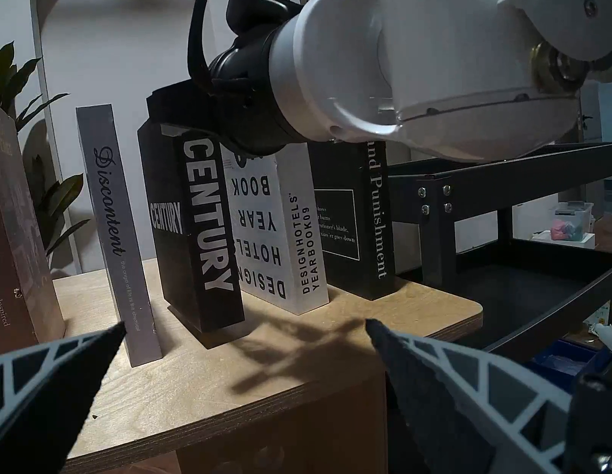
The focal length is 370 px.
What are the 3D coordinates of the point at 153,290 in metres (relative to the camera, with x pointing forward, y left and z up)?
(0.547, 0.234, -0.085)

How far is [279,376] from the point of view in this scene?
0.294 meters

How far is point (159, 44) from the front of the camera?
167.9 cm

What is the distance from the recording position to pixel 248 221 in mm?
442

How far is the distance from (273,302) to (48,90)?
1702 millimetres

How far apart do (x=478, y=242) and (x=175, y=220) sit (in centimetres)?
263.5

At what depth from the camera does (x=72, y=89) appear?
59.61 inches

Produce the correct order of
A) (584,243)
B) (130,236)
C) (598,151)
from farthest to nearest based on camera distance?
(584,243) → (598,151) → (130,236)

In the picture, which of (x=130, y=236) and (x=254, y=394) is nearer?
(x=254, y=394)

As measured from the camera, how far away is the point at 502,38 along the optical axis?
0.382 feet

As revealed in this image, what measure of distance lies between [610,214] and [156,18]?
4.753 m

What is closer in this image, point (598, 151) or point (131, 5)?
point (598, 151)

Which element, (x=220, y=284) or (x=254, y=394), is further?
(x=220, y=284)

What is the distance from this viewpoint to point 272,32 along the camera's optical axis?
0.203 metres

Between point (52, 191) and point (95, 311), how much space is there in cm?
115.0

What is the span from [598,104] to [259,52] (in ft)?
14.704

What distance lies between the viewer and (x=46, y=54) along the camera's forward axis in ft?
4.721

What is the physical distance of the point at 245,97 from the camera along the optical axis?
21.5 cm

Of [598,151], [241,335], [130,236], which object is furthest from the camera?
[598,151]

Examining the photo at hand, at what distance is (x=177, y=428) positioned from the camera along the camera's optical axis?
239mm

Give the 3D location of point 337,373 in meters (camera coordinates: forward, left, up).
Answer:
(0.295, -0.026, -0.108)

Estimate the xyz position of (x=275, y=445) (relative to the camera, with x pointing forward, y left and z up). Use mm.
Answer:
(625, 47, -364)

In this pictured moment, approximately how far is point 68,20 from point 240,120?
187.7 centimetres
